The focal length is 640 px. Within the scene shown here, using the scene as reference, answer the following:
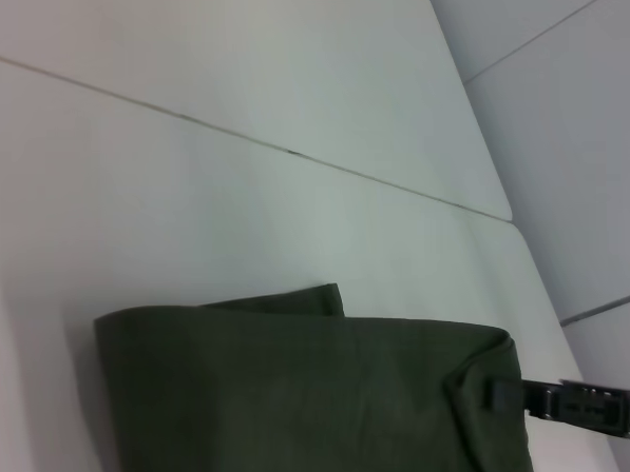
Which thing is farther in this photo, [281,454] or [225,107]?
[225,107]

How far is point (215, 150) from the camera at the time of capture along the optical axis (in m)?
0.44

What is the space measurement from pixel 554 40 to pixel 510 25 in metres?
0.07

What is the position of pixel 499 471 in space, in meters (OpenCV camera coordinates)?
(0.137, 0.176, 0.483)

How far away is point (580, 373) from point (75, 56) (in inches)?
28.04

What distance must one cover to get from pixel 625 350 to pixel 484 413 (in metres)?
0.41

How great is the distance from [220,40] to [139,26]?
0.08 metres

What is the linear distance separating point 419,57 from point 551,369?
1.381 feet

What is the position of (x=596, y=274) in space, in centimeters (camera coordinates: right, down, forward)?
(35.6, 4.9, 82.5)

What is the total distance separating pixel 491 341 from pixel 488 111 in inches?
19.76

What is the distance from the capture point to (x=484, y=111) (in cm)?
93.5

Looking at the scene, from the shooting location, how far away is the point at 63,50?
37.1cm

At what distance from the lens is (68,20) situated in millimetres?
384

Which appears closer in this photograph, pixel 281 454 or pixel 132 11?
pixel 281 454

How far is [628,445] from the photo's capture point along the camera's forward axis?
78.9cm

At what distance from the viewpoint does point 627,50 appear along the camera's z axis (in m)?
0.82

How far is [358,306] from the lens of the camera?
1.609 feet

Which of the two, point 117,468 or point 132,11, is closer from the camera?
point 117,468

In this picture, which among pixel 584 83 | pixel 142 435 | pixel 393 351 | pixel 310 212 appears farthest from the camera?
pixel 584 83

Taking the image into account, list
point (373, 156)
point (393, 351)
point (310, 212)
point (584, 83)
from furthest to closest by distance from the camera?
1. point (584, 83)
2. point (373, 156)
3. point (310, 212)
4. point (393, 351)

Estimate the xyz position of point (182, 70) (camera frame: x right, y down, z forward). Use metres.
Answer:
(-0.092, -0.115, 0.447)

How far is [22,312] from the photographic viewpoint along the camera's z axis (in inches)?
11.19

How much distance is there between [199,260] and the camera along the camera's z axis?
1.248 feet
